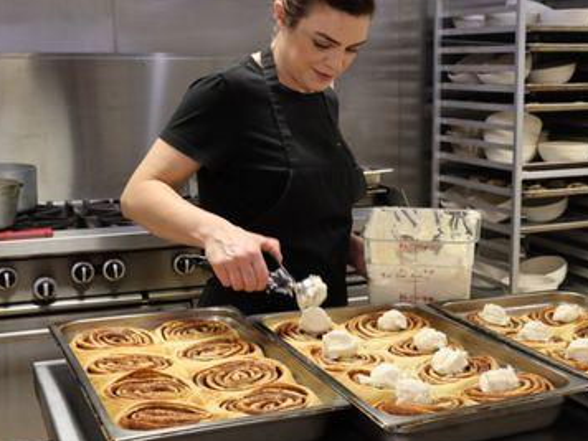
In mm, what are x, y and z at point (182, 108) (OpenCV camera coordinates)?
(-247, -250, 2027)

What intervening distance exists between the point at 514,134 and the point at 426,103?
0.89 metres

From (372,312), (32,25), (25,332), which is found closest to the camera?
(372,312)

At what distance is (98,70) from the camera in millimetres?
3658

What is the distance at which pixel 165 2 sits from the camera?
3.77 meters

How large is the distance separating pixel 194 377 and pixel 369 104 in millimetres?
2847

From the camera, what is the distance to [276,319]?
174cm

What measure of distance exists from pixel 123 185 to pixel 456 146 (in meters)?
1.46

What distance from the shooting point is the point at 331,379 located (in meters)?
1.40

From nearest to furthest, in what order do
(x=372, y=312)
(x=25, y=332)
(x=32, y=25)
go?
1. (x=372, y=312)
2. (x=25, y=332)
3. (x=32, y=25)

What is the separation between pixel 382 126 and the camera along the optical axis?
4.20 m

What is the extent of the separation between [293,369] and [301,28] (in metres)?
0.77

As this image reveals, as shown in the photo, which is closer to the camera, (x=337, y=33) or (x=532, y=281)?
(x=337, y=33)

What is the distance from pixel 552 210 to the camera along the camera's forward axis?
3.63 meters

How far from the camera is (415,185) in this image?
4281 millimetres

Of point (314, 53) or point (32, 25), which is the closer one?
point (314, 53)

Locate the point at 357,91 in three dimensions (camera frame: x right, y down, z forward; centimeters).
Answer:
(29, -59, 414)

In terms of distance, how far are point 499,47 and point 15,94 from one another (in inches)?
74.0

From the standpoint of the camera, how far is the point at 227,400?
1367 mm

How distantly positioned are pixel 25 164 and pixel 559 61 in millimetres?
2162

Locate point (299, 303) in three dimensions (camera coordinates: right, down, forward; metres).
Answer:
(0.01, 0.16, 1.75)

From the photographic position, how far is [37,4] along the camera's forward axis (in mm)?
3589

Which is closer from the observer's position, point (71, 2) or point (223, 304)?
point (223, 304)
